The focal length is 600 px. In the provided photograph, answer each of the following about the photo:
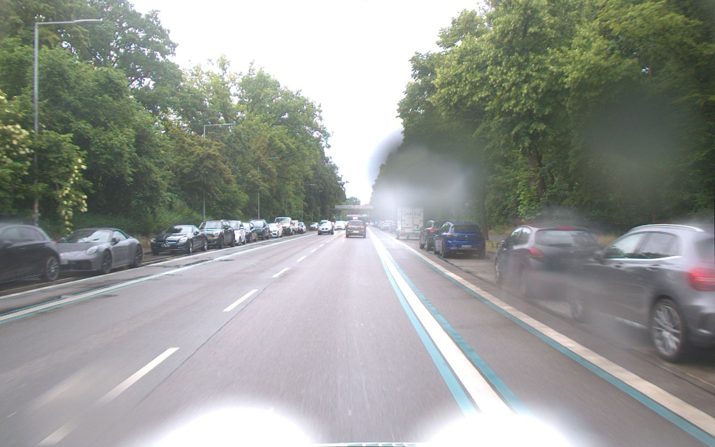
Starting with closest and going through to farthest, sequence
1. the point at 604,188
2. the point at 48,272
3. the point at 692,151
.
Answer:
the point at 48,272
the point at 692,151
the point at 604,188

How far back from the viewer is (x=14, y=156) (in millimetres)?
20359

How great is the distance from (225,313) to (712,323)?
6.67 metres

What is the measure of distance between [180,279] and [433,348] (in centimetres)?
998

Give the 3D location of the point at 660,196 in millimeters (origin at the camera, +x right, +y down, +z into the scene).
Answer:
(13900, -1061, 28080)

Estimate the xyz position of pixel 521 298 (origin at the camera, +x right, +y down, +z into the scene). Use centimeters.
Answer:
(307, 146, 1169)

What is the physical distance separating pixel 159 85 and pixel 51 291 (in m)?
46.0

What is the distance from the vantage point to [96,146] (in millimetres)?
23524

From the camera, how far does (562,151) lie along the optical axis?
35.7m

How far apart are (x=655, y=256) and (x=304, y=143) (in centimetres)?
7162

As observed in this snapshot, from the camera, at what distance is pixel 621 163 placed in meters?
26.6

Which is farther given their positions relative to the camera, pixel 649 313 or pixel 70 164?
pixel 70 164

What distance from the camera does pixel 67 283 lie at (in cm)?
1483

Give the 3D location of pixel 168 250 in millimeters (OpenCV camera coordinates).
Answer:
(-8881, 1342, 27463)

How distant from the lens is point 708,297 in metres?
6.21

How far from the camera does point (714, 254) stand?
20.9 ft

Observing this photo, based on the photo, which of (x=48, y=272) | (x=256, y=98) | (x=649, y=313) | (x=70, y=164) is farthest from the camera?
(x=256, y=98)

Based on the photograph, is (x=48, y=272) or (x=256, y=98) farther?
(x=256, y=98)

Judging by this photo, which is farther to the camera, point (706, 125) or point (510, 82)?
point (510, 82)

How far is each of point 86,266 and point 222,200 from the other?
3363 cm

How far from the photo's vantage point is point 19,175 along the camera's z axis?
67.0 ft

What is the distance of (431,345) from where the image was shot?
7.31m

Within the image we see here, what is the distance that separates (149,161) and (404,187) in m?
52.1
